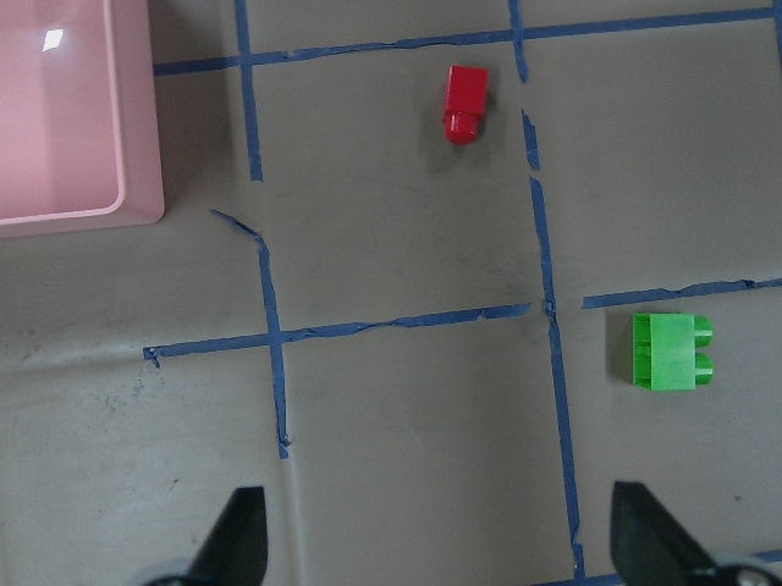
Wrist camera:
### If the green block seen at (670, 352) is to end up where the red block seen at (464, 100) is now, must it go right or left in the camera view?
left

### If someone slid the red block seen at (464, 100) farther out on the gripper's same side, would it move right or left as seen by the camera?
right

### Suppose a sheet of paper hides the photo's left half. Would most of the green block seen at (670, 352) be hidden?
no

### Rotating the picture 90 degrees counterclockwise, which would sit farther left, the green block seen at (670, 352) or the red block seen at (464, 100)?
the red block

